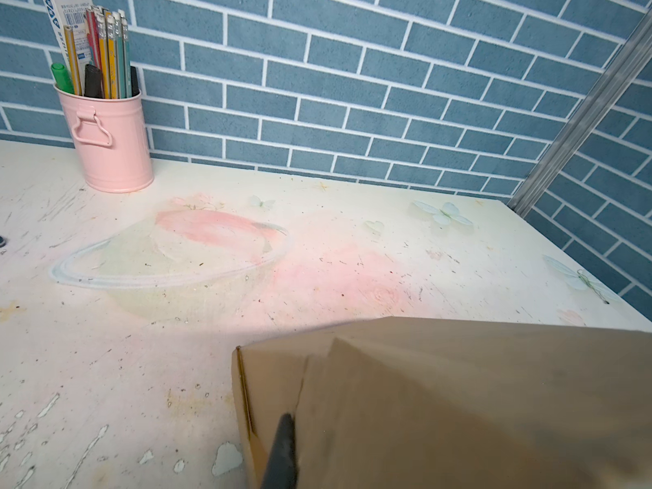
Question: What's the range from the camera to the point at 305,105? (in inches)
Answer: 20.2

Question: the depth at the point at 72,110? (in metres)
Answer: 0.318

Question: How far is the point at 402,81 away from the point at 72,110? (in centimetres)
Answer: 50.5

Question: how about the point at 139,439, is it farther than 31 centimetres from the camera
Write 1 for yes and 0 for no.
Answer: 0

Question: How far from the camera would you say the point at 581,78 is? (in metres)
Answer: 0.619

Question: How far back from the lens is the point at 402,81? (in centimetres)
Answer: 53.1

